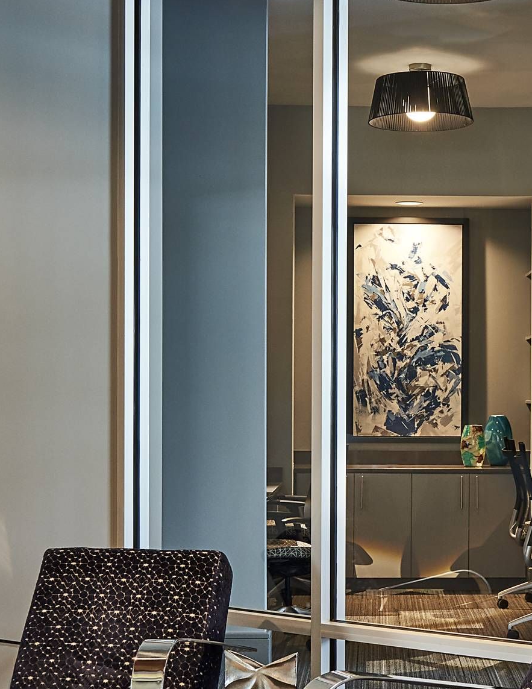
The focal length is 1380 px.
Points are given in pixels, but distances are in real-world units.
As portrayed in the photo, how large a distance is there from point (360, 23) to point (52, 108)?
1.13 meters

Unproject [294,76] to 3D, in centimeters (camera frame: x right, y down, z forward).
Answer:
(9, -87, 447)

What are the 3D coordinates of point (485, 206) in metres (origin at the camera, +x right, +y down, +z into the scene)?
(0.65, -0.41, 4.05)

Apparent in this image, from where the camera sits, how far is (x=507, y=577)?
4001mm

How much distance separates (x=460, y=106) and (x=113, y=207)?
56.1 inches

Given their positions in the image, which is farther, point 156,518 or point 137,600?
point 156,518

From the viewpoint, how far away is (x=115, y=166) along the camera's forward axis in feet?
16.2

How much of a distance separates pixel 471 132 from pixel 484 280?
1.45 ft

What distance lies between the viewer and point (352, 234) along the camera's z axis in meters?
4.34

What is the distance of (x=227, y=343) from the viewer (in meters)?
4.72

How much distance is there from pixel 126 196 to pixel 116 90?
384 mm

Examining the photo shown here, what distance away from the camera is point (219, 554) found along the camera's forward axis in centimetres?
415

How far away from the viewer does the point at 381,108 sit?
426 cm

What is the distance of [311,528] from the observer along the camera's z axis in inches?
173

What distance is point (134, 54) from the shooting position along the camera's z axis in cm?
495

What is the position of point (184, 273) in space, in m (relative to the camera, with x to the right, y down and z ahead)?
(-0.29, -0.25, 4.86)

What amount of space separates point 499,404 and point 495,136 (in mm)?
788

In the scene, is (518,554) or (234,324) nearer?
(518,554)

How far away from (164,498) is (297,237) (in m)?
1.07

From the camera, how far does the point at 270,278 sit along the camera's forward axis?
4588mm
